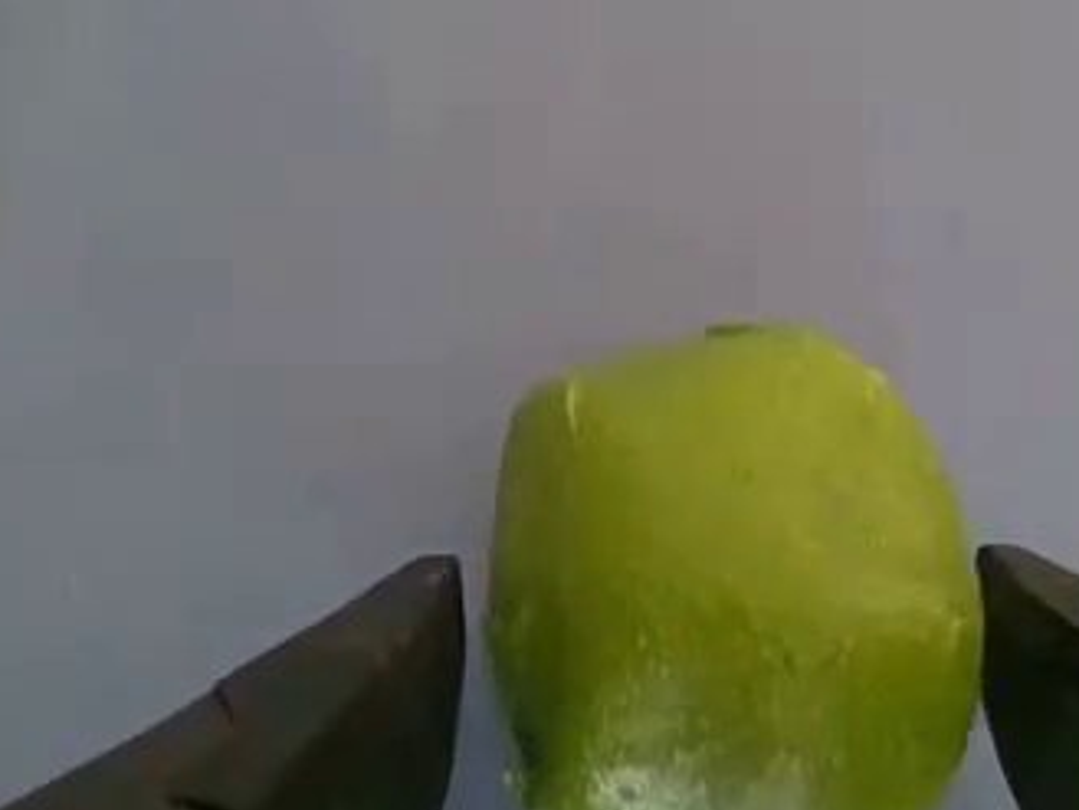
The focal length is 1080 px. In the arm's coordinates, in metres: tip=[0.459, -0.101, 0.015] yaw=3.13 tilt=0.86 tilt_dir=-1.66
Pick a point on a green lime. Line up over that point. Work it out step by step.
Green lime: at (736, 611)
Going straight down, the gripper lands at: (703, 610)
Error right in the picture ≈ -0.002 m
Error up in the picture ≈ -0.008 m
Picture right, in the arm's axes = (cos(yaw), sin(yaw)) = (cos(3.13), sin(3.13)) = (-1.000, 0.012)
Picture up, in the arm's axes = (-sin(yaw), cos(yaw)) = (-0.012, -1.000)
Move = error right * picture right + error up * picture up = -0.002 * (-1.000, 0.012) + (-0.008) * (-0.012, -1.000) = (0.002, 0.008) m
Goal = tip + move = (0.459, -0.101) + (0.002, 0.008) = (0.461, -0.093) m
Length of the move = sqrt(0.002^2 + 0.008^2) = 0.008 m
Lined up before moving (within 0.02 m)? 0.008 < 0.02, so yes
